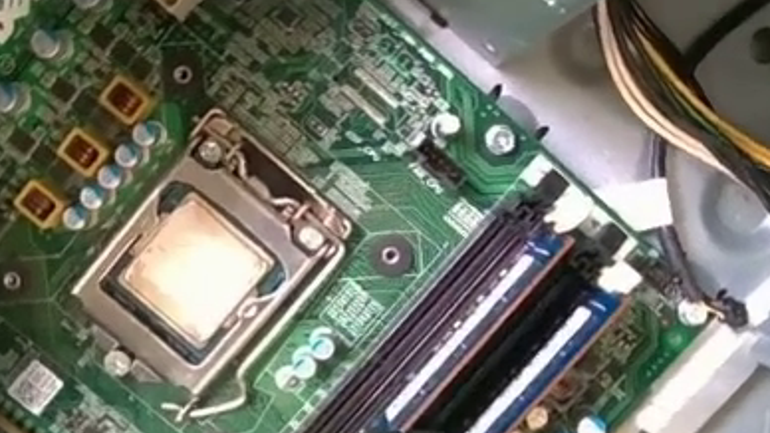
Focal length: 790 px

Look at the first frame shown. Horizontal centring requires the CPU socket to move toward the right.
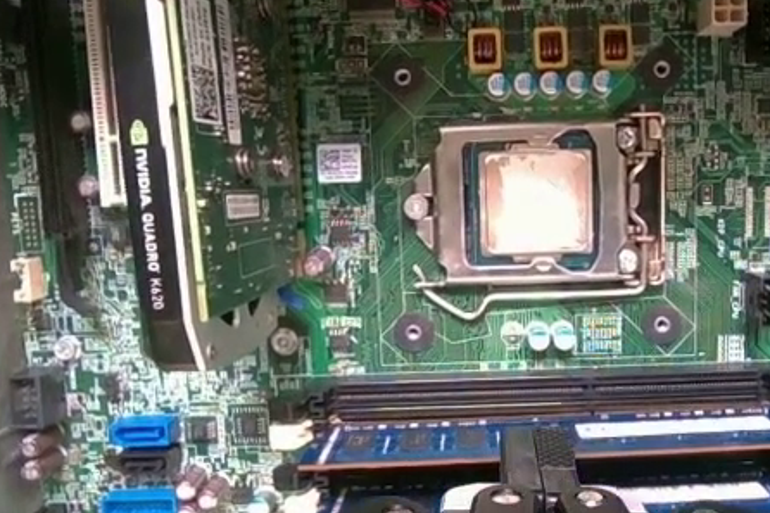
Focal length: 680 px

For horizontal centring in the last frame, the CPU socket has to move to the left.
